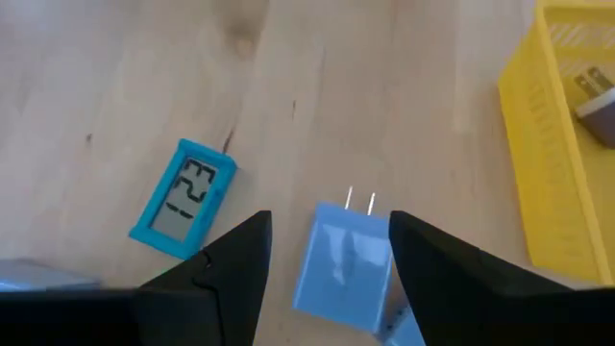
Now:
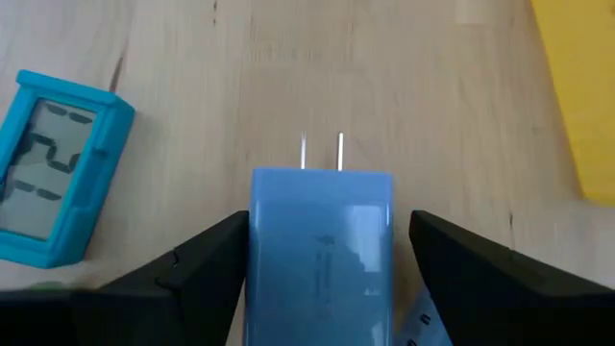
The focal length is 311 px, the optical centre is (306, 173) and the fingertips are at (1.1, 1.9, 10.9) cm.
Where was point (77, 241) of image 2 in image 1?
[197, 245]
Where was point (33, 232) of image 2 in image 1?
[174, 235]
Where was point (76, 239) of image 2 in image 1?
[196, 244]
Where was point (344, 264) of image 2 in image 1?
[361, 269]
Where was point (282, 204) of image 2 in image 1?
[330, 228]
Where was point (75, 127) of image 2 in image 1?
[205, 175]
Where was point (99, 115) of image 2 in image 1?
[220, 170]
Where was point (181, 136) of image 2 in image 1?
[264, 186]
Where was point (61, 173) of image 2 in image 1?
[194, 202]
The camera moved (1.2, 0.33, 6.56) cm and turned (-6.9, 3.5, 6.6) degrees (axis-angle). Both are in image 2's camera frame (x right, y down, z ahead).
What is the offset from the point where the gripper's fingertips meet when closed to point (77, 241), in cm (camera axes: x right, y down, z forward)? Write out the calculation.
Same point in image 1: (197, 245)
Lens distortion: small
Without the rotation = (197, 245) rotated by (6.9, -3.5, -6.6) degrees = (185, 221)
Disparity in x = 185 − 77 = 108 px
Pixels from centre = 185 − 306 = -121 px
Depth = (focal length × move right − pixels from centre × move ahead) ÷ disparity = (311 × 1.2 − (-121) × 6.56) ÷ 108 = (373.2 − (-793.76)) ÷ 108 = 1166.96 ÷ 108 = 10.8 cm
Right of the camera = (x − centre x) × depth ÷ focal length = (77 − 306) × 10.8 ÷ 311 = -8.0 cm
Down from the camera = (y − centre y) × depth ÷ focal length = (241 − 173) × 10.8 ÷ 311 = 2.4 cm
From the fingertips = (right, down, depth) − fingertips = (-8.0, 2.4, 10.8) − (1.1, 1.9, 10.9) = (-9.1, 0.5, -0.1) cm
Is that point where the fingertips would close? no
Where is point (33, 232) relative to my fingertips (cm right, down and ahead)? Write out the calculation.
Same point in image 1: (174, 235)
Lens distortion: small
Without the rotation = (174, 235) rotated by (6.9, -3.5, -6.6) degrees = (160, 214)
Disparity in x = 160 − 33 = 127 px
Pixels from centre = 160 − 306 = -146 px
Depth = (focal length × move right − pixels from centre × move ahead) ÷ disparity = (311 × 1.2 − (-146) × 6.56) ÷ 127 = (373.2 − (-957.76)) ÷ 127 = 1330.96 ÷ 127 = 10.5 cm
Right of the camera = (x − centre x) × depth ÷ focal length = (33 − 306) × 10.5 ÷ 311 = -9.2 cm
Down from the camera = (y − centre y) × depth ÷ focal length = (232 − 173) × 10.5 ÷ 311 = 2.0 cm
From the fingertips = (right, down, depth) − fingertips = (-9.2, 2.0, 10.5) − (1.1, 1.9, 10.9) = (-10.3, 0.1, -0.4) cm
Is that point where the fingertips would close? no
